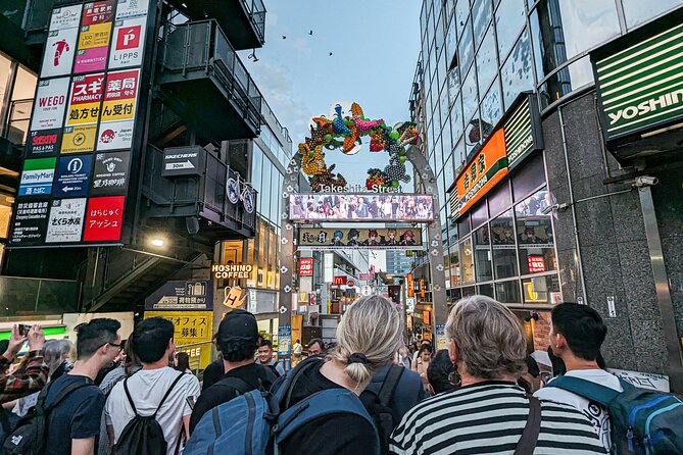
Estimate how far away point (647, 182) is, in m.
5.172
